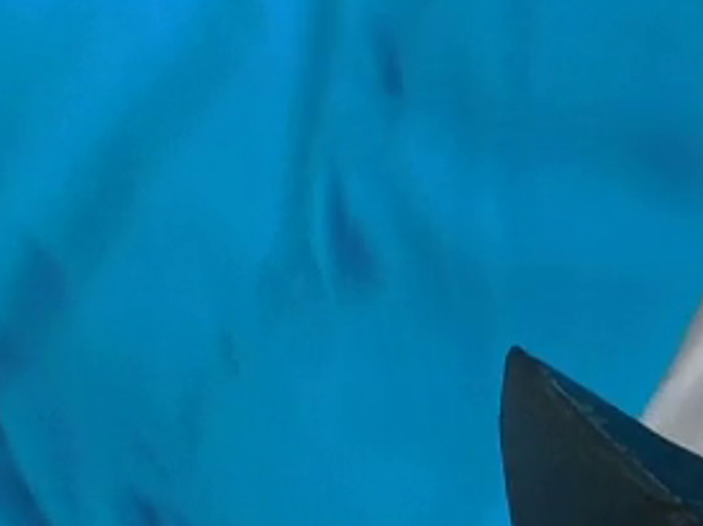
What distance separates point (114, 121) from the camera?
Approximately 24.4 cm

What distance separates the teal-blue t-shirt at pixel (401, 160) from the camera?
Approximately 23.1 cm

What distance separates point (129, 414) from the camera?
Approximately 28.0 cm

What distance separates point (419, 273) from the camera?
Approximately 24.1 cm

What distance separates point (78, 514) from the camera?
Approximately 30.0 cm

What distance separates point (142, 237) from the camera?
Approximately 25.6 cm

